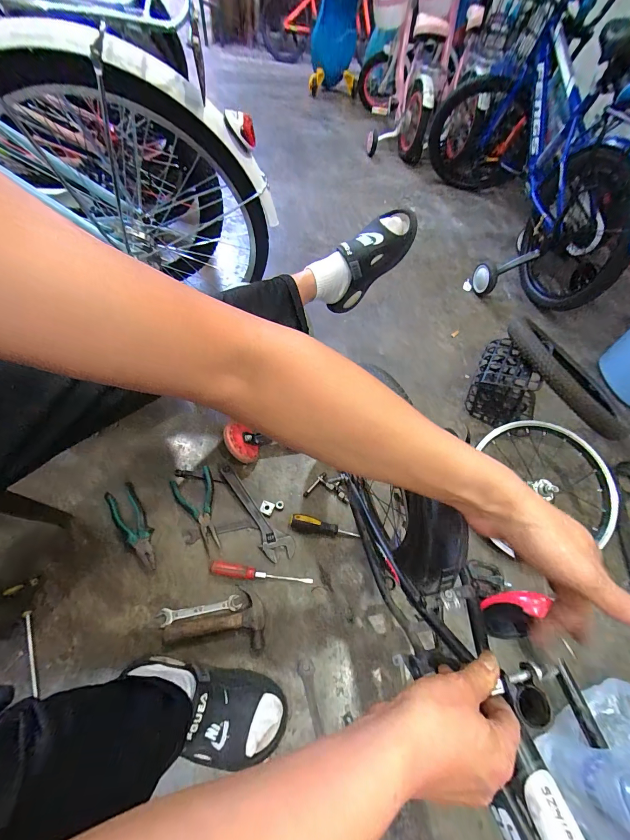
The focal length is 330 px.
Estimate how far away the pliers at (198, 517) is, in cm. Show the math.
Opposite edges: (177, 481), (207, 556)
True span parallel to the image plane ≈ 17.5 cm
Span in the image = √((207 − 177)² + (556 − 481)²) = 81 px
Depth = focal length × true span ÷ span in the image = 330 × 17.5 ÷ 81 = 71.3 cm
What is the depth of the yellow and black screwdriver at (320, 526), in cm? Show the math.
Opposite edges: (289, 521), (359, 536)
True span parallel to the image plane ≈ 15.3 cm
Span in the image = √((359 − 289)² + (536 − 521)²) = 72 px
Depth = focal length × true span ÷ span in the image = 330 × 15.3 ÷ 72 = 70.1 cm
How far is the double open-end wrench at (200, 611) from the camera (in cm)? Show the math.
Opposite edges: (160, 619), (242, 600)
True span parallel to the image plane ≈ 15.9 cm
Span in the image = √((242 − 160)² + (619 − 600)²) = 84 px
Depth = focal length × true span ÷ span in the image = 330 × 15.9 ÷ 84 = 62.5 cm
